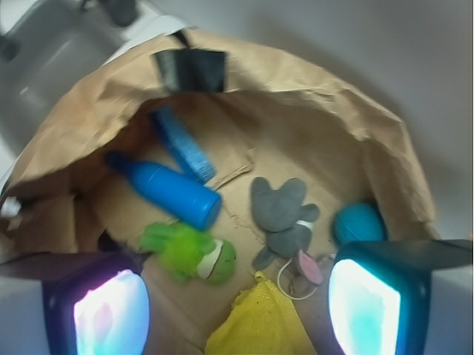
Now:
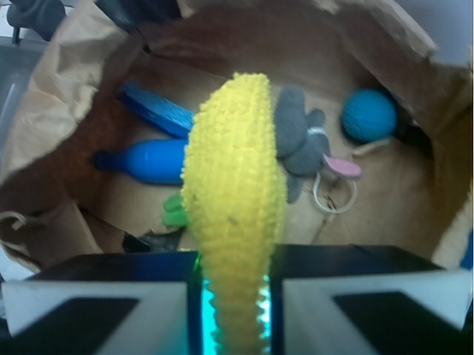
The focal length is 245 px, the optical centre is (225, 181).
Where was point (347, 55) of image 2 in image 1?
[363, 169]
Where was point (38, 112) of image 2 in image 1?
[67, 127]
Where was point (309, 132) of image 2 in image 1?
[298, 223]
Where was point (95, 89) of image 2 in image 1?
[125, 124]
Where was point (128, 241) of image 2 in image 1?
[102, 239]
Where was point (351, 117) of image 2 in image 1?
[342, 224]
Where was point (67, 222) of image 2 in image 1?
[57, 214]
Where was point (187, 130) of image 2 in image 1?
[195, 172]
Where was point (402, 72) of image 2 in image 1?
[399, 216]
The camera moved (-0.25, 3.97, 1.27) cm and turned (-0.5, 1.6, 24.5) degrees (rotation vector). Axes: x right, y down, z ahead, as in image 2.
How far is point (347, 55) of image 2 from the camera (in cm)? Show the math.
In image 1: (363, 169)
Lens distortion: too large to triangulate
Depth ≈ 16.9 cm
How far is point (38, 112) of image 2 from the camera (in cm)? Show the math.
In image 1: (67, 127)
Lens distortion: too large to triangulate
Depth ≈ 10.7 cm
